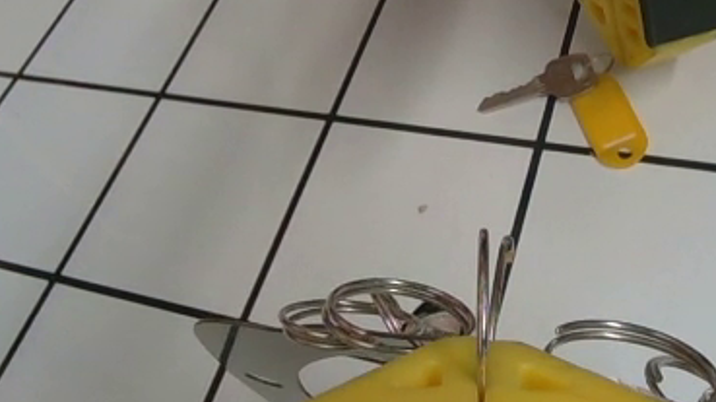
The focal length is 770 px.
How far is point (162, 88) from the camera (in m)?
0.39
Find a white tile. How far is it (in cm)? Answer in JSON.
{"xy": [16, 202], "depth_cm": 37.0}
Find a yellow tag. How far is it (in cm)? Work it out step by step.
Position in the image: (616, 134)
Opposite edges: (587, 137), (634, 111)
Size in pixels = sqrt((634 - 587)**2 + (137 - 111)**2) = 54 px
Physical size ~ 2.3 cm
Depth = focal length * physical size / size in pixels = 770 * 2.3 / 54 = 32.8 cm
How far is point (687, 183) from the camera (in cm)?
29.9
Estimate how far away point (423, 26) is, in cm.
37.7
